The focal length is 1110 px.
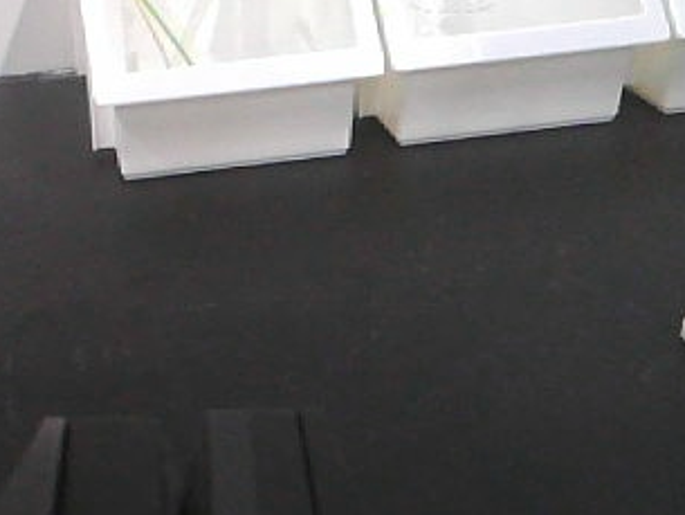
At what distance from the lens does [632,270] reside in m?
0.515

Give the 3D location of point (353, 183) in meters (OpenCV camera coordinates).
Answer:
(0.006, -0.040, 0.595)

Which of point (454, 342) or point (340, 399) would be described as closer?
point (340, 399)

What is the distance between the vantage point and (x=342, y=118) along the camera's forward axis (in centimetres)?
61.3

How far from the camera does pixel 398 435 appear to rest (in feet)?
1.339

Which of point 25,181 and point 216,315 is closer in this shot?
point 216,315

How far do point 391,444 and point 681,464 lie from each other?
0.096 meters

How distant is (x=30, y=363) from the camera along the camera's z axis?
44.3 centimetres

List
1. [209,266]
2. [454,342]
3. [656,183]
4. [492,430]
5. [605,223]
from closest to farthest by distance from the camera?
1. [492,430]
2. [454,342]
3. [209,266]
4. [605,223]
5. [656,183]

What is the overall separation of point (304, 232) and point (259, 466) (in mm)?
443

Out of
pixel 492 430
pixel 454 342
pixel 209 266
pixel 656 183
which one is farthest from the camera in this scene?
pixel 656 183

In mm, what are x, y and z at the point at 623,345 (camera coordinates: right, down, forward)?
(110, 34, 463)

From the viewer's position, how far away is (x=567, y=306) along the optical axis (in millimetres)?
487

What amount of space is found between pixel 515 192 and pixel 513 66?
8.1cm

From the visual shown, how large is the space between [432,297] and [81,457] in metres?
0.393

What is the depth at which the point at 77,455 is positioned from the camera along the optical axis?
0.343ft

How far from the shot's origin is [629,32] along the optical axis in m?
0.620

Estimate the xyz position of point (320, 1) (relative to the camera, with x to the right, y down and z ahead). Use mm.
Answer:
(-13, -151, 647)

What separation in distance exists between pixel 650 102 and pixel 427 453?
0.366 meters

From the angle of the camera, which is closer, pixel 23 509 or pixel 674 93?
pixel 23 509

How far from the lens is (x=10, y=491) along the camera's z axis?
99 millimetres

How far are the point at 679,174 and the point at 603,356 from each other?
186mm

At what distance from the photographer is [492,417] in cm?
41.9
